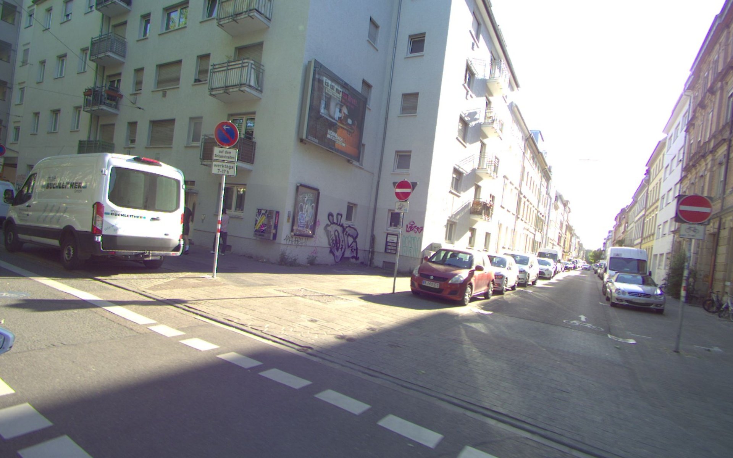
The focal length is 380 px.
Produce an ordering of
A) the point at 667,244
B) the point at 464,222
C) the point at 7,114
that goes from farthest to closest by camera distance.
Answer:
1. the point at 667,244
2. the point at 7,114
3. the point at 464,222

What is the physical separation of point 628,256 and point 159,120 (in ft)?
83.2

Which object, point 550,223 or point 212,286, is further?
point 550,223

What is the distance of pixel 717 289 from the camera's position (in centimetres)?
1774

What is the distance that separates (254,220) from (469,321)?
30.5 ft

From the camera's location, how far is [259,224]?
1389 centimetres

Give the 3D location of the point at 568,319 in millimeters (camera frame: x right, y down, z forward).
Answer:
(5490, 2109, 10327)

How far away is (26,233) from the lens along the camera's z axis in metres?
9.21

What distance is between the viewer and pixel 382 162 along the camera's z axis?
18380 millimetres

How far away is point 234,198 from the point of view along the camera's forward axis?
15337mm

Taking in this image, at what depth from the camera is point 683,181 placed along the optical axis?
27480 mm

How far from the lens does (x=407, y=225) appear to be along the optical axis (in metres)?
17.6

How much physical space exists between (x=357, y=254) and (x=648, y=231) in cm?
4196

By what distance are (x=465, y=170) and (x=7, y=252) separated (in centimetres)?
1932

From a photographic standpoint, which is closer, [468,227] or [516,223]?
[468,227]

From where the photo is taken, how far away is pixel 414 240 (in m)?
17.4

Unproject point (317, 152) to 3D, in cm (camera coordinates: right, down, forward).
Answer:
(-200, -328, 1476)

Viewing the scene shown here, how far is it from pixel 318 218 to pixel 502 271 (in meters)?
7.43

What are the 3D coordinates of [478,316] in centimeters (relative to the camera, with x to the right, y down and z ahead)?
(265, 180, 907)

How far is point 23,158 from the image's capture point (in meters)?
26.1

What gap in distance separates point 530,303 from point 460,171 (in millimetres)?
10030

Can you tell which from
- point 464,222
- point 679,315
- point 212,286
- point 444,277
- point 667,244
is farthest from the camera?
point 667,244

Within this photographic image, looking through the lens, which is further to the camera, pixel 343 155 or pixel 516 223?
pixel 516 223
